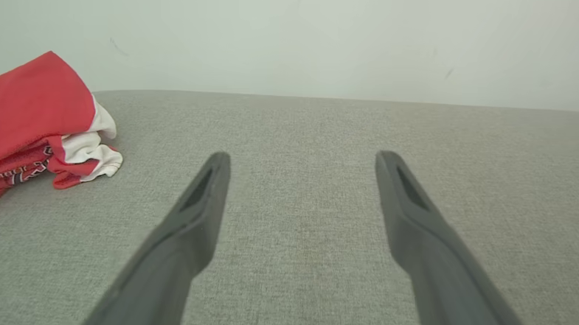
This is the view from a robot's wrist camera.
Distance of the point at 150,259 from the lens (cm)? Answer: 7.3
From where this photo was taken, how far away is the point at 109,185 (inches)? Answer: 11.7
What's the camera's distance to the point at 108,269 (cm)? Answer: 23.0
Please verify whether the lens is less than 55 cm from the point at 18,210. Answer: Yes.
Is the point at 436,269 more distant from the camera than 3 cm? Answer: Yes.
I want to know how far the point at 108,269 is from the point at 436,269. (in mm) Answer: 221
